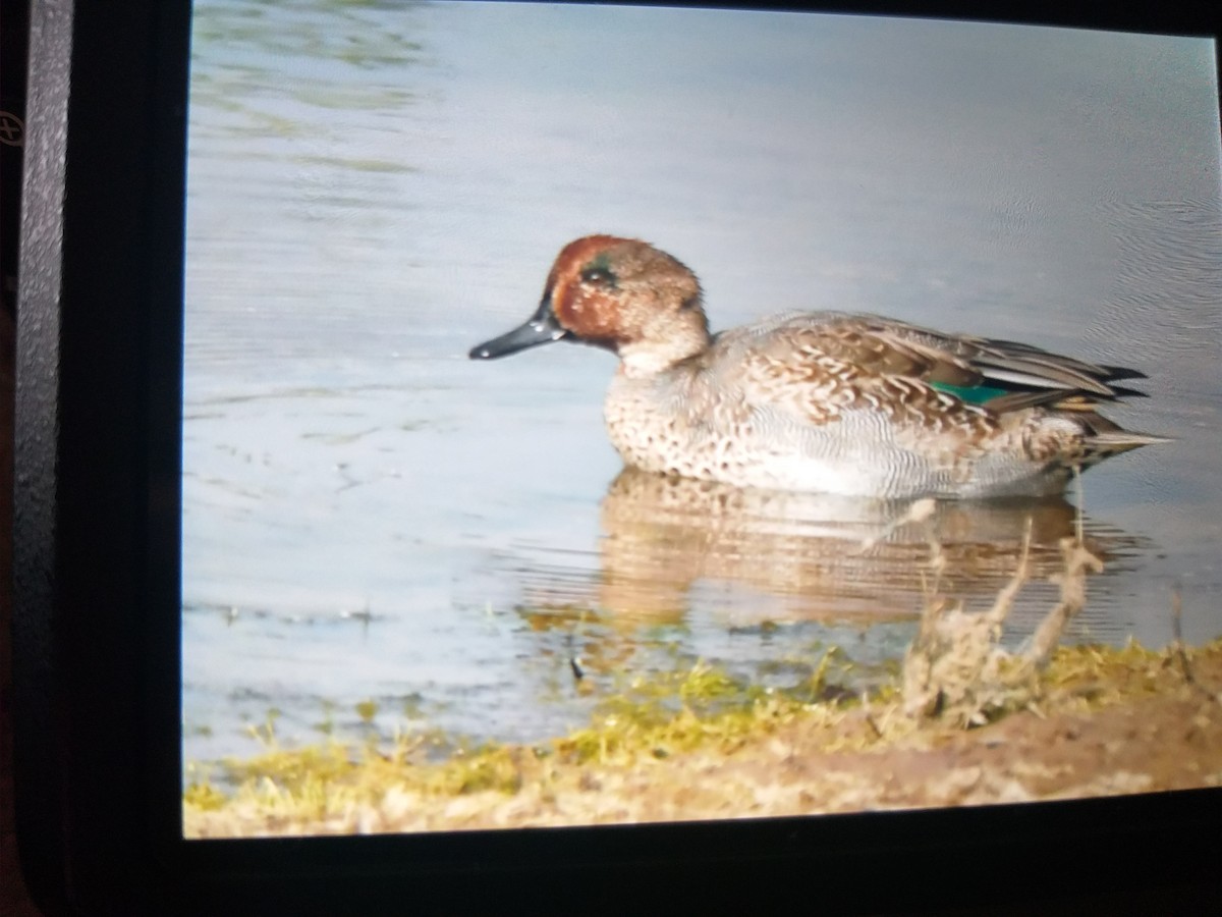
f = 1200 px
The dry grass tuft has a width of 8 cm.
